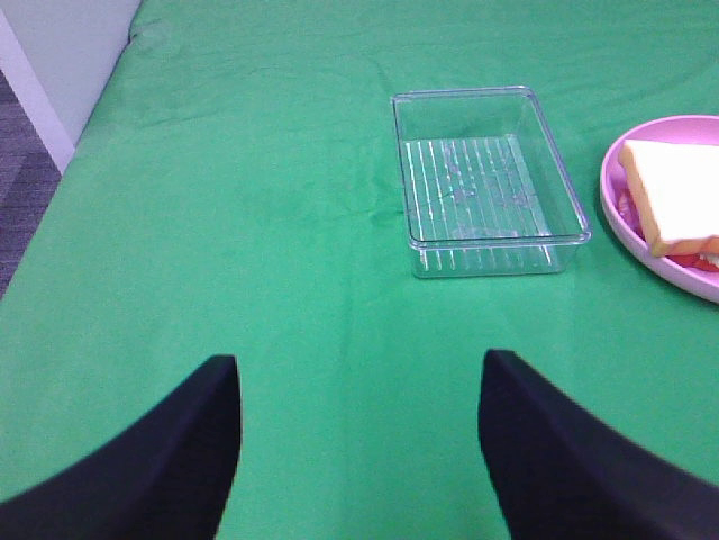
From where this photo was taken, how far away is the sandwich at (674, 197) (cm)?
43.0 centimeters
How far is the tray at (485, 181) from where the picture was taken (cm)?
51.0 centimeters
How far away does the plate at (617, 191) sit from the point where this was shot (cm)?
48.4 centimeters
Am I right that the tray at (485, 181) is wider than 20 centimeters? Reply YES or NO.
NO
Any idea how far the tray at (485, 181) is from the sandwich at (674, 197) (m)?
0.150 meters
